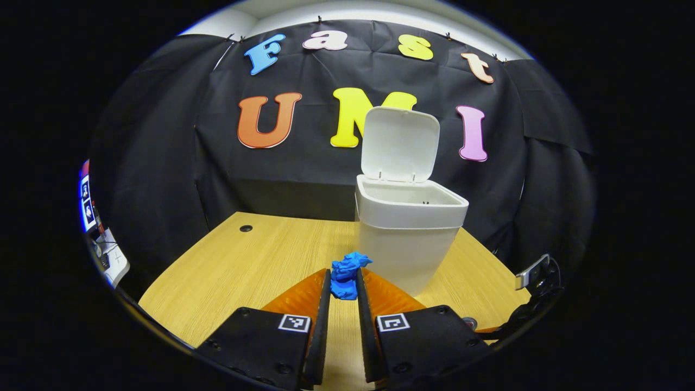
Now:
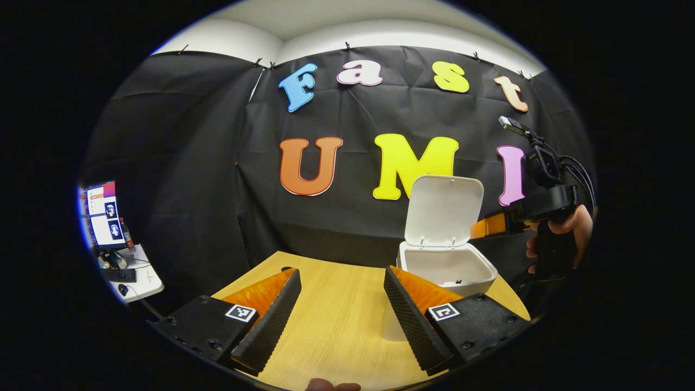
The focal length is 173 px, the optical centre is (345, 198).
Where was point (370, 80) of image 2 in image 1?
[334, 45]
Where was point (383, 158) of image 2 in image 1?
[341, 109]
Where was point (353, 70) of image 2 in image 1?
[320, 38]
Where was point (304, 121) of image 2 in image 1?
[266, 81]
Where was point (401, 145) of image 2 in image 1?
[359, 97]
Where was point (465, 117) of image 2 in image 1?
[425, 79]
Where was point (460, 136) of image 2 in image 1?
[419, 93]
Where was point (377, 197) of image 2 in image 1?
[335, 145]
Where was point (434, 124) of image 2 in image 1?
[393, 81]
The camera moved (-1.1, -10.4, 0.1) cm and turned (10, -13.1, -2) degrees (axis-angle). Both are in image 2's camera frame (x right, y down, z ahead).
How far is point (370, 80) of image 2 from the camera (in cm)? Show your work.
Match in image 1: (334, 45)
Lens distortion: too large to triangulate
Estimated depth ≈ 62.4 cm
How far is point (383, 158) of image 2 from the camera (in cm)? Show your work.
Match in image 1: (341, 109)
Lens distortion: too large to triangulate
Estimated depth ≈ 63.1 cm
